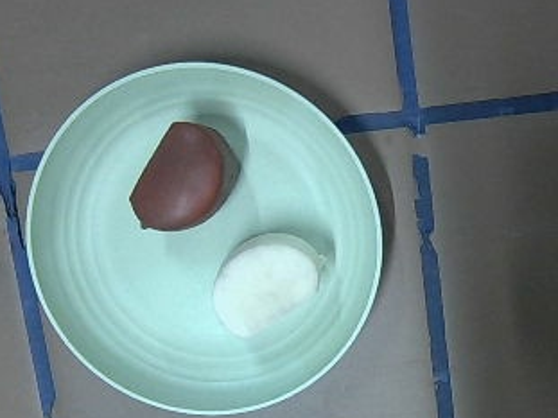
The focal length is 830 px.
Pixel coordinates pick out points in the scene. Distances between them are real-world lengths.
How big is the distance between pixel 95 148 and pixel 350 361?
0.192 metres

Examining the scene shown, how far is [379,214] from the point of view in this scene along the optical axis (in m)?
0.458

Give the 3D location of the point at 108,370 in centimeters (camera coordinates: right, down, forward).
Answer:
(-9.9, 9.5, 49.9)

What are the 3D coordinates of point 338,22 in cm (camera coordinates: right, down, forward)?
(3.4, -10.5, 47.8)

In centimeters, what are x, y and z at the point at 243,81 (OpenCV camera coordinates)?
(-1.9, -6.9, 46.8)

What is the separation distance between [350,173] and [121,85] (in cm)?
13.3

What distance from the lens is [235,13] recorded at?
486mm

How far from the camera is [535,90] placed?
0.465 m

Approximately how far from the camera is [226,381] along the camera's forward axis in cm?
49.7

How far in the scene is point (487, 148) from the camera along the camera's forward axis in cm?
47.2

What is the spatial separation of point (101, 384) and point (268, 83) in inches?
8.43

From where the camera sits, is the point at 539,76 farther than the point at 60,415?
No

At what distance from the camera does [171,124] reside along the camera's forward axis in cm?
46.3

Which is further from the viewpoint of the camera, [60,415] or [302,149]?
[60,415]

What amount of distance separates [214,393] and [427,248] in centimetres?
15.3

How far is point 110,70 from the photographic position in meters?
0.501

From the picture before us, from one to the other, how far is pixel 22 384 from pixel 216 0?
26.0 centimetres

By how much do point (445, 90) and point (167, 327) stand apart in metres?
0.215

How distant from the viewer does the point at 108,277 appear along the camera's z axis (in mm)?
507

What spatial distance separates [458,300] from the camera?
0.484 meters
